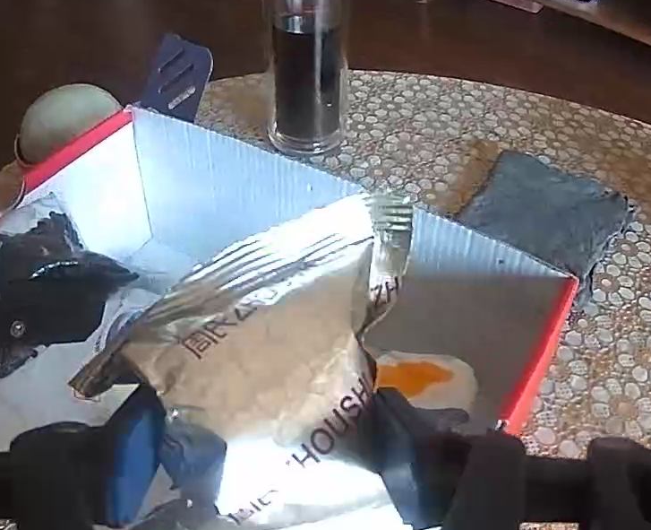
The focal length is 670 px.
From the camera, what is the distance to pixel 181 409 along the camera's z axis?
0.122 m

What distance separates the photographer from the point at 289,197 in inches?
14.03

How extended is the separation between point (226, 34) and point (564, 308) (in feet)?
5.780

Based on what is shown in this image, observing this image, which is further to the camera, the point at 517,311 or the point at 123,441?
the point at 517,311

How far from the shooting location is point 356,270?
14.5cm

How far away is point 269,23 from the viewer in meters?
0.475

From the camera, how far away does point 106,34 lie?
1.885 m

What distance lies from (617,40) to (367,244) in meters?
1.943

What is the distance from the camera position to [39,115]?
1.441 feet

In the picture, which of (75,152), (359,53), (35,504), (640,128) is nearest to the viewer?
(35,504)

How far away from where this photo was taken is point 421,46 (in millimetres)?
1713

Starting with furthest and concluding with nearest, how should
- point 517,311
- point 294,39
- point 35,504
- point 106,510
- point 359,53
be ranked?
point 359,53 > point 294,39 > point 517,311 > point 106,510 > point 35,504

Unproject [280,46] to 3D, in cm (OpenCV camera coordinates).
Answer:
(-3.2, -16.3, 48.0)

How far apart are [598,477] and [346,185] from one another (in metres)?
0.258

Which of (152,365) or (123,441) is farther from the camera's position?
(152,365)

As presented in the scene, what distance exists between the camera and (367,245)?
15.0 centimetres

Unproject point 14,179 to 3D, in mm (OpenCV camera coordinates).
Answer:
(-258, -70, 510)

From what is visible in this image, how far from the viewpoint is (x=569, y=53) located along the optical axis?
170.9 cm

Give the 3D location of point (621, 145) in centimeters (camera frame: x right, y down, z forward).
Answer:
(26.9, -10.5, 55.4)

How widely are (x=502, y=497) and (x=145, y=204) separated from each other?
389mm

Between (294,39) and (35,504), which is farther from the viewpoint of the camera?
(294,39)

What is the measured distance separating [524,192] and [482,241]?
0.670ft

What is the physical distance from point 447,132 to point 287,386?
1.531 ft
